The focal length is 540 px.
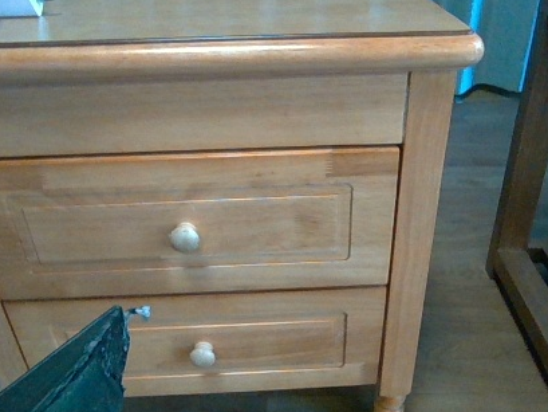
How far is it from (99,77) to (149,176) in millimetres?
91

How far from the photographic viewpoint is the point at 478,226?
1.023 metres

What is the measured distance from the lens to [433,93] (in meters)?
0.410

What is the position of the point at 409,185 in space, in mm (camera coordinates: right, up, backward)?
(117, 17, -456)

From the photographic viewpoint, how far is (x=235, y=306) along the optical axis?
529 mm

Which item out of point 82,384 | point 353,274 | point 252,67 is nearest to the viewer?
point 82,384

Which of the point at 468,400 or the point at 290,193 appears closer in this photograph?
the point at 290,193

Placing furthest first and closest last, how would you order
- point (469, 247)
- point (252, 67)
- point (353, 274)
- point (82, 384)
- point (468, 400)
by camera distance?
point (469, 247) > point (468, 400) > point (353, 274) > point (252, 67) > point (82, 384)

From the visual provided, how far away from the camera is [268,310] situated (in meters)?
0.534

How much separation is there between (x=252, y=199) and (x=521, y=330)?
21.42 inches

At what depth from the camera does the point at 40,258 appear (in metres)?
0.488

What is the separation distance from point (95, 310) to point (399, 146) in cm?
32.8

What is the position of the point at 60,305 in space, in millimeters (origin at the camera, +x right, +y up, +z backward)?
(-205, -96, -523)

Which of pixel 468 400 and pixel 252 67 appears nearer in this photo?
pixel 252 67

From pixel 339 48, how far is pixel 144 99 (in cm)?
15.2

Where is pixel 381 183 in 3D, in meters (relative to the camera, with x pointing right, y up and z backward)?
(0.092, 0.020, -0.453)

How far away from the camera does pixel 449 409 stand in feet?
2.217

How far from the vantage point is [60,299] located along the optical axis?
51.9 cm

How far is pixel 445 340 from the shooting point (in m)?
0.777

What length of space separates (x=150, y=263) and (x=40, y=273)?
0.102 m

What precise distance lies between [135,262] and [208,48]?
214mm

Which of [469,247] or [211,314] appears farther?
[469,247]

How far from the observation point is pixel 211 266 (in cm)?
49.7
